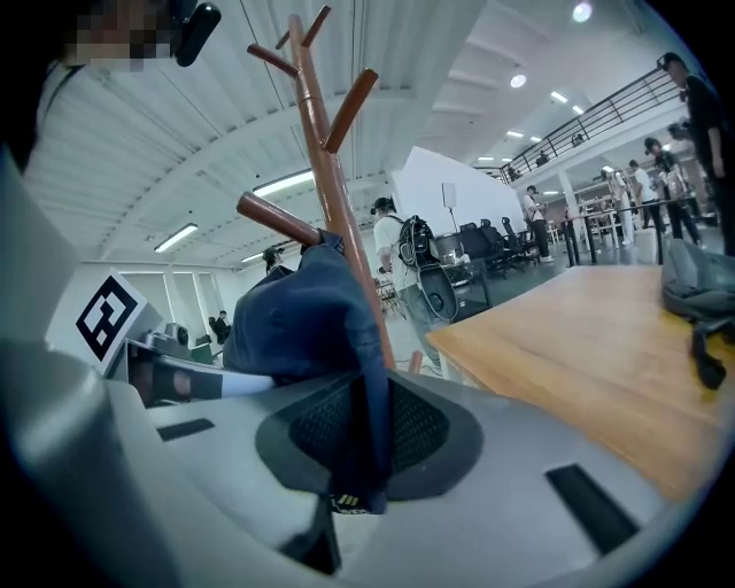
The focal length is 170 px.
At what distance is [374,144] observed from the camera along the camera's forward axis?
7.390 feet

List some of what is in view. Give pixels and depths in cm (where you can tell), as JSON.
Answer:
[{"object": "peg", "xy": [276, 216], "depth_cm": 11.9}, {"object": "cap", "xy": [304, 322]}]

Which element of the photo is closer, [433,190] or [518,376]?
[518,376]

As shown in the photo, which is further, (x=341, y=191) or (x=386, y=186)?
(x=386, y=186)

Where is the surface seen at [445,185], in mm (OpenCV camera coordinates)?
(1215, -1685, 2441)

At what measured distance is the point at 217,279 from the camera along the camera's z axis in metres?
4.374

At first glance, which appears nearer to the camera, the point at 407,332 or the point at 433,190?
the point at 407,332

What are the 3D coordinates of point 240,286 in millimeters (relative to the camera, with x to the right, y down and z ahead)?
(-3982, -84, 4613)

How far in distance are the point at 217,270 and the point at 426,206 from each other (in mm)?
6107

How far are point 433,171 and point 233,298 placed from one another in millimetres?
6444

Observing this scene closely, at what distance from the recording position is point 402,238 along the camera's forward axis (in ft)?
4.577

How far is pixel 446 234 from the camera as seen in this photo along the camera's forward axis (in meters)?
3.172

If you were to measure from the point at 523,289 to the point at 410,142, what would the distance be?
2706 mm

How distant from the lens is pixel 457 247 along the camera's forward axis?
10.121 feet

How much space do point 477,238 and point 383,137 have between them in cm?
245.0

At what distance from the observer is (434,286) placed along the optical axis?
53.78 inches

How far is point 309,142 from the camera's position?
0.501 ft

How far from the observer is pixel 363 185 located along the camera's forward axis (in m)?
3.291
